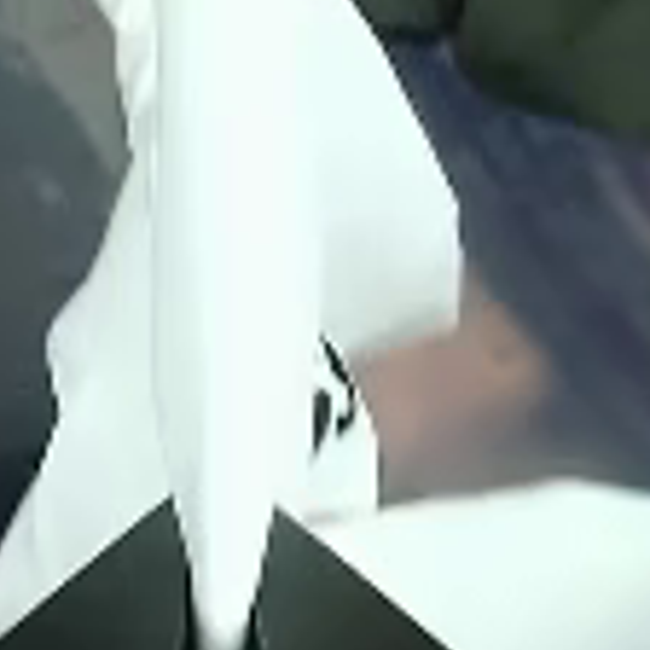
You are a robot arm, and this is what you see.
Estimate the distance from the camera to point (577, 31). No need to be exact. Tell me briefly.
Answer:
Around 72 centimetres.
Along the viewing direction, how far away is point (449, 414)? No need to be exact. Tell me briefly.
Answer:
Approximately 60 centimetres.
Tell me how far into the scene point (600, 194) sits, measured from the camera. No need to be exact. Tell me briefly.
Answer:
About 70 centimetres.
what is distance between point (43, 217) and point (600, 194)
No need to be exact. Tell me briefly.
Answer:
Somewhere around 28 centimetres.
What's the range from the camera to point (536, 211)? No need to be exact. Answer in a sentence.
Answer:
Its depth is about 68 centimetres.
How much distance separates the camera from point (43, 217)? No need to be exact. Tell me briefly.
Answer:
About 63 centimetres.
